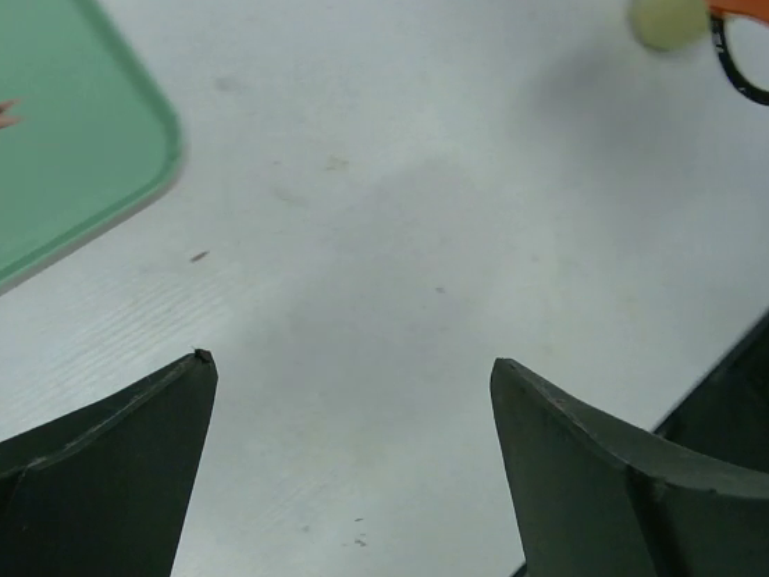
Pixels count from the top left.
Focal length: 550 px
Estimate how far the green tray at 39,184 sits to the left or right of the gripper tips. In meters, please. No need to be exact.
0.21 m to the left
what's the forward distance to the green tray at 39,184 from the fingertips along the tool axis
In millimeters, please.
199 mm
